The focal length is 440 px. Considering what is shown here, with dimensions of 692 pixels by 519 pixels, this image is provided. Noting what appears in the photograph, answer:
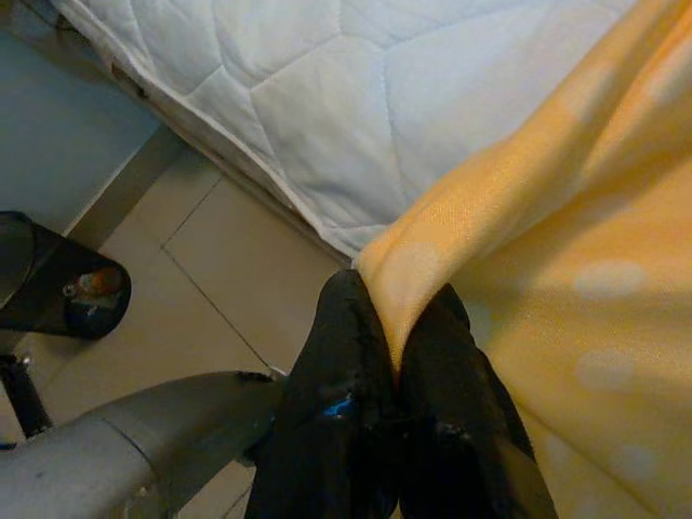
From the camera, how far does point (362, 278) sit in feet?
0.260

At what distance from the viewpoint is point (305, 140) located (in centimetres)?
30.1

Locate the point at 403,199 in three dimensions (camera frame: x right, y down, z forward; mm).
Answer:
(31, -32, 252)

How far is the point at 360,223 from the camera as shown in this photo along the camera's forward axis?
0.913 ft

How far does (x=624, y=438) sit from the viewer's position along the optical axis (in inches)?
3.65

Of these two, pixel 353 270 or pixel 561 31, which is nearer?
pixel 353 270

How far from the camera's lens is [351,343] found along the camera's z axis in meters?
0.064

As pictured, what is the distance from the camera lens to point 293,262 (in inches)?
35.49

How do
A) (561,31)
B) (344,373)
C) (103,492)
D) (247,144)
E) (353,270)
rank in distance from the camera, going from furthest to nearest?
(247,144) → (103,492) → (561,31) → (353,270) → (344,373)

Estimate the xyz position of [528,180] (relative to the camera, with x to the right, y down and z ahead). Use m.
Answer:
(0.030, -0.013, 0.074)

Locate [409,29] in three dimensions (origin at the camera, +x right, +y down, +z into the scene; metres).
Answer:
(0.032, -0.122, 0.236)

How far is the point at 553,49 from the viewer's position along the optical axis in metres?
0.196

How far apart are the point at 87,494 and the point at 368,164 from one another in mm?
249

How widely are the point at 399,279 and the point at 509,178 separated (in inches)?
0.99

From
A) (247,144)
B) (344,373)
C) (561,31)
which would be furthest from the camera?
(247,144)

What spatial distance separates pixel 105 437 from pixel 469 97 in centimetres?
29.9

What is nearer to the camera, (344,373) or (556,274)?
(344,373)

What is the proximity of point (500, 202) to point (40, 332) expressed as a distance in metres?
1.167

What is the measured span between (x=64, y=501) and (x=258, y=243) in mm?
730

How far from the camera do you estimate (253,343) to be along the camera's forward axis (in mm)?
883

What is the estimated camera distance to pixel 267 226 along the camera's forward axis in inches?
37.35

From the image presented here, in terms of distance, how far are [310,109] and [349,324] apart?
0.249 meters
